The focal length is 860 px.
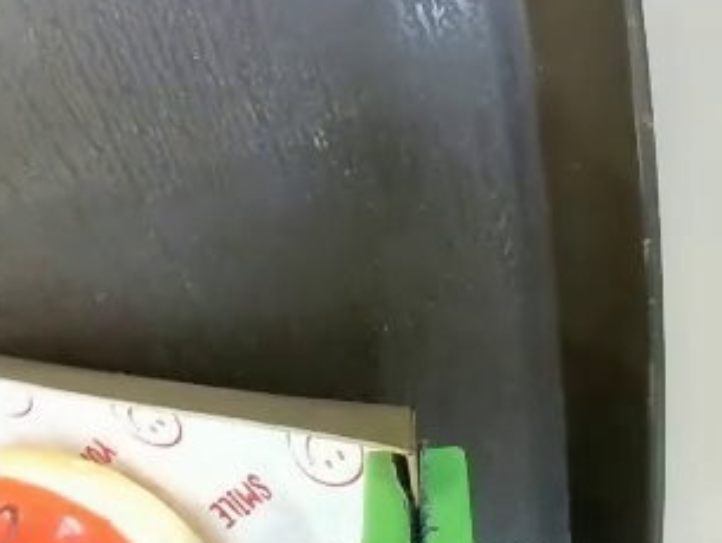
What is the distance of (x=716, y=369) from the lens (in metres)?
0.445

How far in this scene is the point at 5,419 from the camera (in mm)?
174

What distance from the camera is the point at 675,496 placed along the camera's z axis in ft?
1.558

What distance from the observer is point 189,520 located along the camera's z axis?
6.50 inches

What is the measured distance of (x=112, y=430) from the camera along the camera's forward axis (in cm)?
16.6

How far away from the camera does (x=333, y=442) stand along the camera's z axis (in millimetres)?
152
